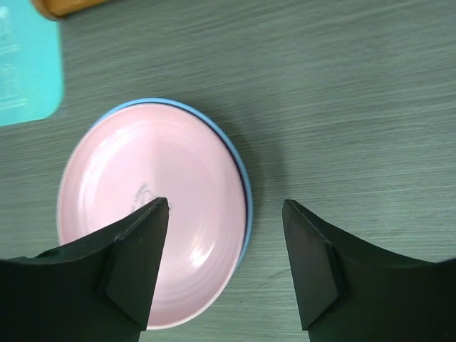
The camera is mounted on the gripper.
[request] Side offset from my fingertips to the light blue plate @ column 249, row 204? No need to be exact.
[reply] right 2 centimeters
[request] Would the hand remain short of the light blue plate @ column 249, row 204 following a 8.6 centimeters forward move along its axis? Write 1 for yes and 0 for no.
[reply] 0
